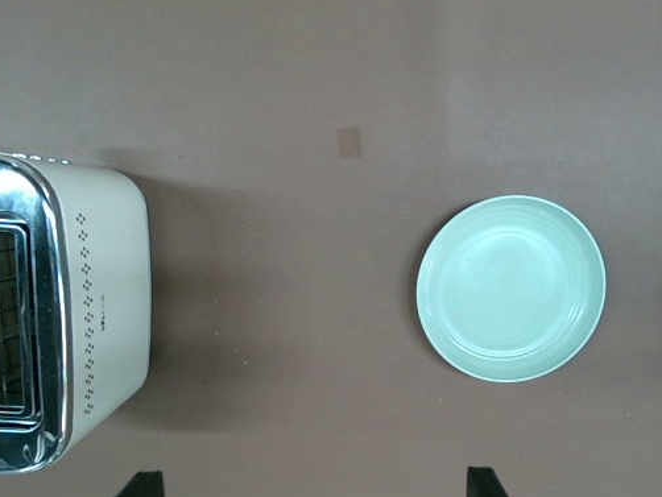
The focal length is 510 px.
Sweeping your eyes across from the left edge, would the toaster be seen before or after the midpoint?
Before
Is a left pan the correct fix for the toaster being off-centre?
Yes
